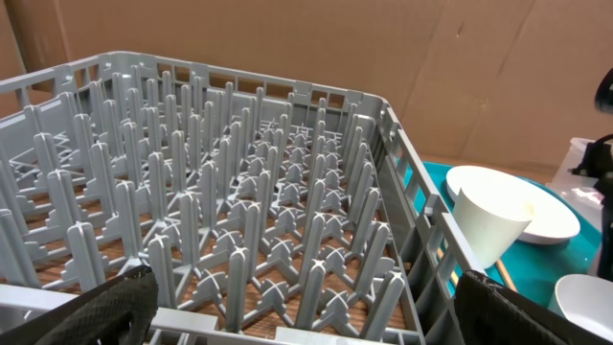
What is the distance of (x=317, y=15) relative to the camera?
1.713 feet

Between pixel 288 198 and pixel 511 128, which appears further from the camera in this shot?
pixel 511 128

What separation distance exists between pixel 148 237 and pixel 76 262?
106 millimetres

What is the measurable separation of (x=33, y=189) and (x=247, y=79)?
35.6cm

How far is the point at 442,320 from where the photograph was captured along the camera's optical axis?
24.1cm

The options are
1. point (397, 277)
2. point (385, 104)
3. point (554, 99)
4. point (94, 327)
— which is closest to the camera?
point (94, 327)

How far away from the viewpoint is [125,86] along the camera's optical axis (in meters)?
0.542

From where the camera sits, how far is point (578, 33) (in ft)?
1.674

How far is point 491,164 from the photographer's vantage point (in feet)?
2.120

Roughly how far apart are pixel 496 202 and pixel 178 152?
0.462 m

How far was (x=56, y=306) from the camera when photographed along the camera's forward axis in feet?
0.476

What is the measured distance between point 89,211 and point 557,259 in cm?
55.1

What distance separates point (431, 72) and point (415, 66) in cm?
3.2

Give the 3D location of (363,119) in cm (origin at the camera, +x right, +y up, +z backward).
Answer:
(9.8, 9.4, -54.4)

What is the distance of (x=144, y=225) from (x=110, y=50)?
1.468 feet

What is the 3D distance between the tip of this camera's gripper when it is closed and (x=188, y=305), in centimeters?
19.6

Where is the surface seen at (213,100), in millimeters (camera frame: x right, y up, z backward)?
(-173, 134, -570)

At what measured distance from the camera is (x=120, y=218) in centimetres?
26.6

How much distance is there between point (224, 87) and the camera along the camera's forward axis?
583 millimetres

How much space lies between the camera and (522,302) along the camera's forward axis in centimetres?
7.1

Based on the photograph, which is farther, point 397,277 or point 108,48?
point 108,48

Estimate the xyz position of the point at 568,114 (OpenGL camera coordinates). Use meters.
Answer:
(0.494, 0.111, -0.582)

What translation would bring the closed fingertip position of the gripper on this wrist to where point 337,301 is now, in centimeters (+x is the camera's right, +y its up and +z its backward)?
(2.5, -6.9, -15.5)

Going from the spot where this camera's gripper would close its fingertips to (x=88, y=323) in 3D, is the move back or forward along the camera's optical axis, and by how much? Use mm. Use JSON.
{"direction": "back", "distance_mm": 29}

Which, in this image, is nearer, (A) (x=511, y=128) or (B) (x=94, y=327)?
(B) (x=94, y=327)

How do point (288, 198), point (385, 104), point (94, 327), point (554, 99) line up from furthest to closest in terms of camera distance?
point (554, 99), point (385, 104), point (288, 198), point (94, 327)

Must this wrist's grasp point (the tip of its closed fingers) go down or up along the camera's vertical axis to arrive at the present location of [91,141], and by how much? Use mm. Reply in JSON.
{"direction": "up", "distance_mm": 70}
